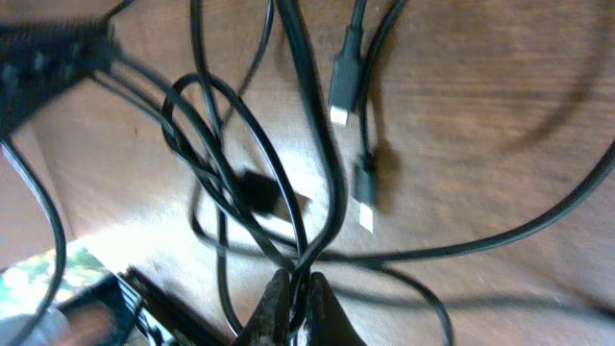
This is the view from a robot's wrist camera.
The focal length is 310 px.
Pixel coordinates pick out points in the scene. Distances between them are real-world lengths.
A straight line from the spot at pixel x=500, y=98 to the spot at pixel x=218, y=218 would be 21.0cm long.
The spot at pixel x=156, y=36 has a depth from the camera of 23.2cm.
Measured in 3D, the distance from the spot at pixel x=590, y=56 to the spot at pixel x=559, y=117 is 1.8cm.
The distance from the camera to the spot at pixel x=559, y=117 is 9.7cm.
